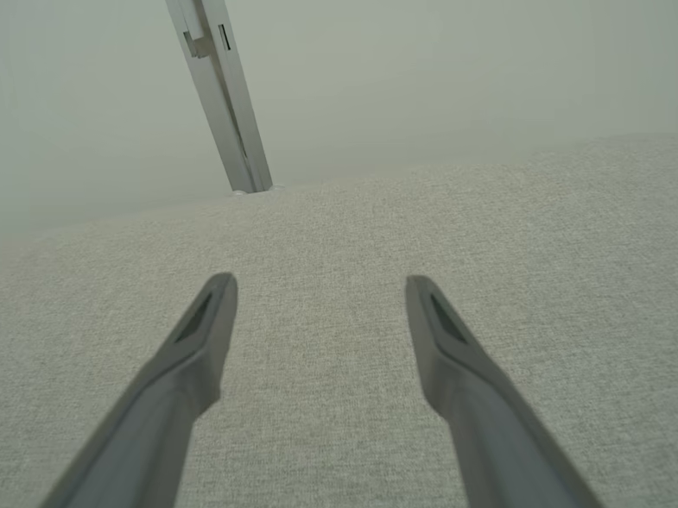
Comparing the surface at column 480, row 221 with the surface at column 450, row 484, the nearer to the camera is the surface at column 450, row 484.
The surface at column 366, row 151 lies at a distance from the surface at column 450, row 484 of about 60.3 cm.
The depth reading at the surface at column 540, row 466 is 6.4 cm.
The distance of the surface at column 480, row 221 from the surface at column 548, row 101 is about 47.6 cm.
